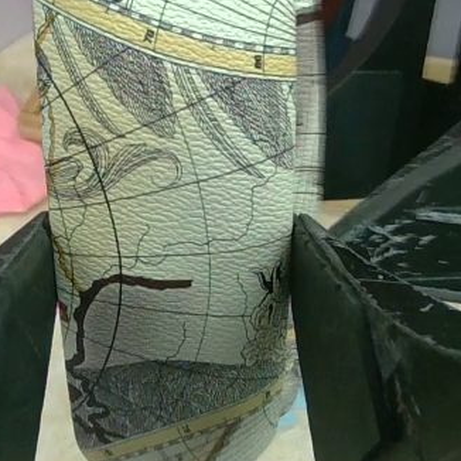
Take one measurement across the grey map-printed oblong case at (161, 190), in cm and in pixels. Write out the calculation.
Physical size ≈ 6.6 cm
Edge pixels: (50, 198), (318, 181)
Size in the image = √((318 − 50)² + (198 − 181)²) = 269 px
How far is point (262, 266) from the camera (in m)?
0.131
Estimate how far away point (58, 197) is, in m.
0.127
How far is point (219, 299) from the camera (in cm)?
13.1
